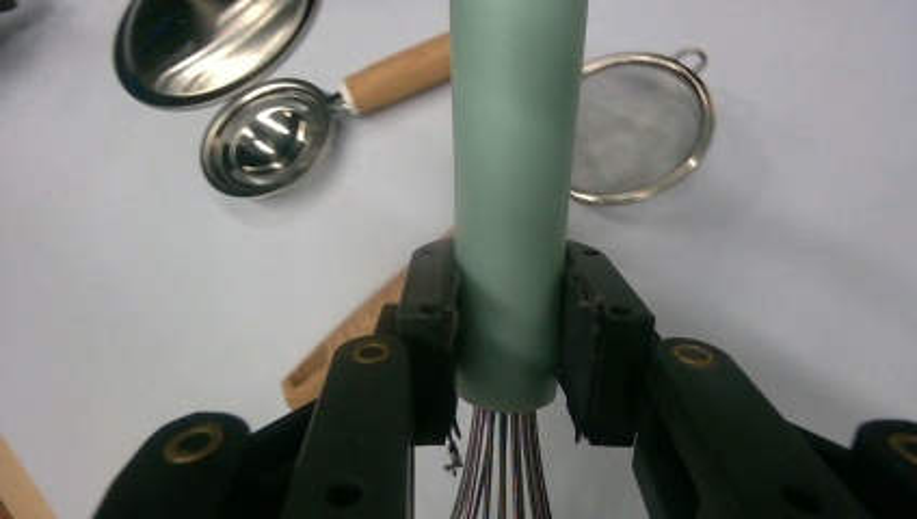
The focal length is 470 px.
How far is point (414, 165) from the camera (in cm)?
23.1
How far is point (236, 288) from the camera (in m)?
0.230
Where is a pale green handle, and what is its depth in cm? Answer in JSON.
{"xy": [517, 37], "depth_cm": 7.4}
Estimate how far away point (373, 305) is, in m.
0.188
